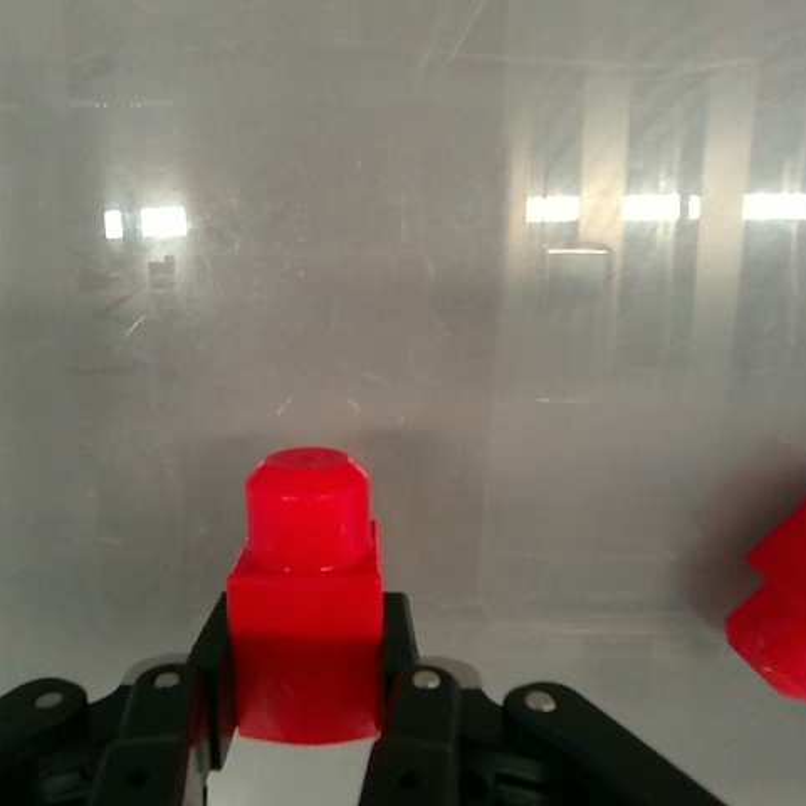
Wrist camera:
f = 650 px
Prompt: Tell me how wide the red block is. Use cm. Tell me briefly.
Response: Something like 3.1 centimeters.

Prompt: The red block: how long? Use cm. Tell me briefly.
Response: Looks like 6.1 centimeters.

